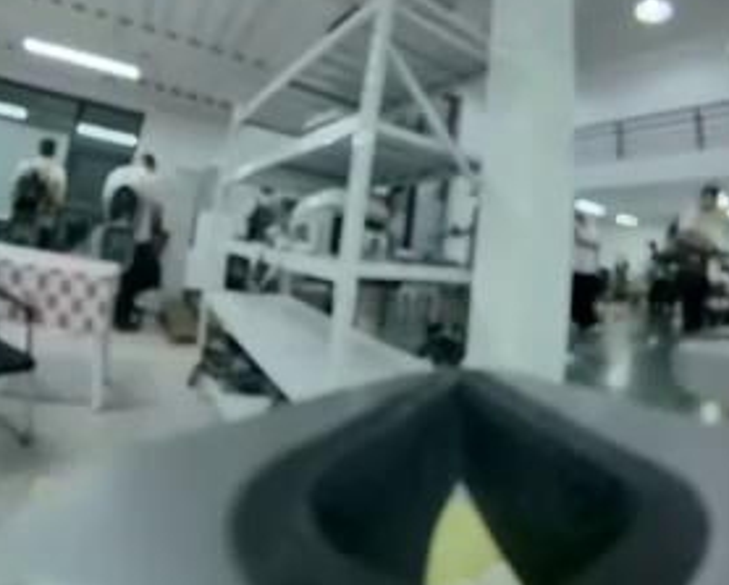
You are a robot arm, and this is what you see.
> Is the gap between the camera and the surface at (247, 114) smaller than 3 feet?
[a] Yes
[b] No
b
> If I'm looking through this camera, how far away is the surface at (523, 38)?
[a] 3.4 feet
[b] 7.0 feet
a
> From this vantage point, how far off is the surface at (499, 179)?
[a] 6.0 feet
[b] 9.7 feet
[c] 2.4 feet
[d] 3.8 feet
d
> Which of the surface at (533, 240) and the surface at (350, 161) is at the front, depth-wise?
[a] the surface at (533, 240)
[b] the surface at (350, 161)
a
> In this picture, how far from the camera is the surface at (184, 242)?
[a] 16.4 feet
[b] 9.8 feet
a
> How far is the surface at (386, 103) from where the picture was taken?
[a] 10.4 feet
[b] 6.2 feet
b
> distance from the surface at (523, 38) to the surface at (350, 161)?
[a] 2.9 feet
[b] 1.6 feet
a
